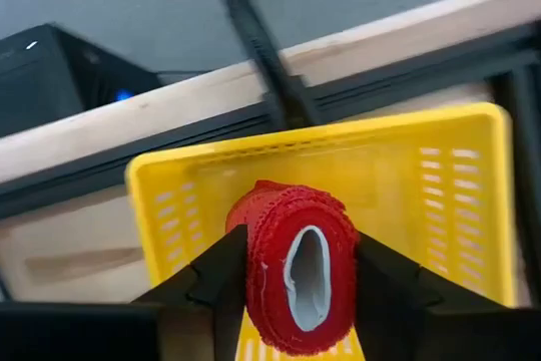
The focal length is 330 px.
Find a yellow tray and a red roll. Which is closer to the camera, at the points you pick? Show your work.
Yellow tray: pixel (415, 168), depth: about 17.7 cm
Red roll: pixel (304, 235), depth: about 9.0 cm
Comparison: 9.0 < 17.7
Closer to the camera: red roll
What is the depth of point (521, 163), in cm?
16.9
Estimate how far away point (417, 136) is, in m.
0.167
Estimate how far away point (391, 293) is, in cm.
6.9
